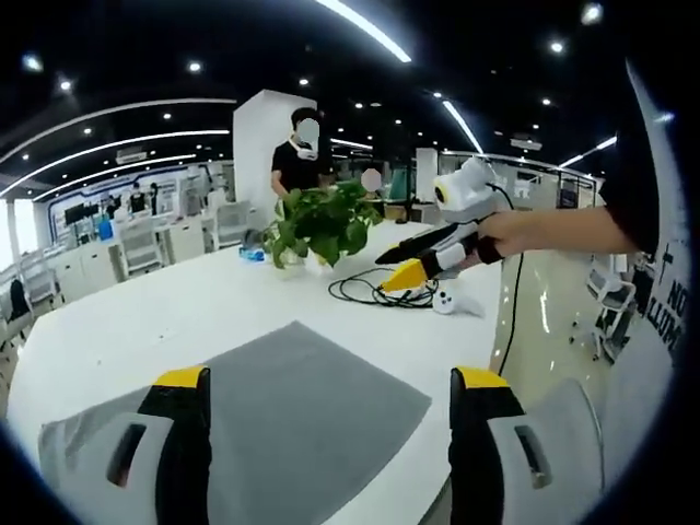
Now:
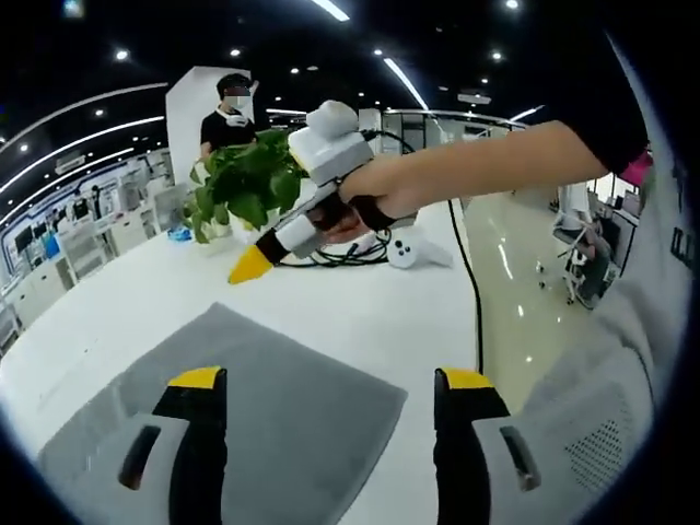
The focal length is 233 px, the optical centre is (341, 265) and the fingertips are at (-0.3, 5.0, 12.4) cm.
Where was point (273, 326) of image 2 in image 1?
[344, 345]
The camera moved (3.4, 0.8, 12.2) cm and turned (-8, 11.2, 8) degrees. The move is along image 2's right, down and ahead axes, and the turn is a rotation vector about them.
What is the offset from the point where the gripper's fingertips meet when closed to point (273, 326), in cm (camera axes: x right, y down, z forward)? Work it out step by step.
Same point in image 1: (344, 345)
Lens distortion: too large to triangulate
Estimated depth ≈ 32.0 cm
Right of the camera ≈ -9.8 cm
Down from the camera ≈ 8.9 cm
Offset = (right, down, depth) - fingertips = (-9.8, 8.9, 32.0) - (-0.3, 5.0, 12.4) = (-9.5, 3.9, 19.6) cm
Between the fingers? no
